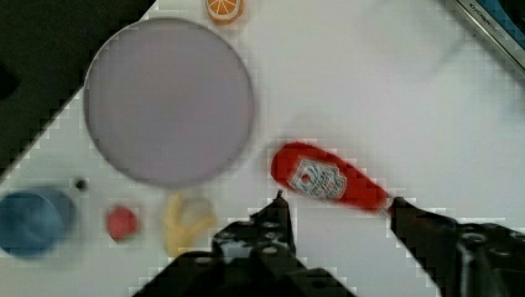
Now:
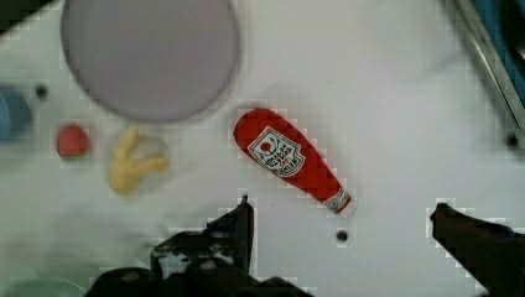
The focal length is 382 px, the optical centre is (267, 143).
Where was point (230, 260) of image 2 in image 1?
on the gripper
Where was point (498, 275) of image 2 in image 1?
on the gripper
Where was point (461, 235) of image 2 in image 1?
on the gripper
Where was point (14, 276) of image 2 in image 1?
out of view
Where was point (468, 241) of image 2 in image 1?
on the gripper
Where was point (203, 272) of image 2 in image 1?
on the gripper
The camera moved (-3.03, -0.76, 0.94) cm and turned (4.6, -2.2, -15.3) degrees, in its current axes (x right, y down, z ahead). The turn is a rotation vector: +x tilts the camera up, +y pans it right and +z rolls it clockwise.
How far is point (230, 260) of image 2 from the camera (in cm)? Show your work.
In image 1: it moves with the camera, so can't triangulate
Depth ≈ 11.0 cm
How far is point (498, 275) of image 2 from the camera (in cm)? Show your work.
In image 1: it moves with the camera, so can't triangulate
Depth ≈ 12.5 cm
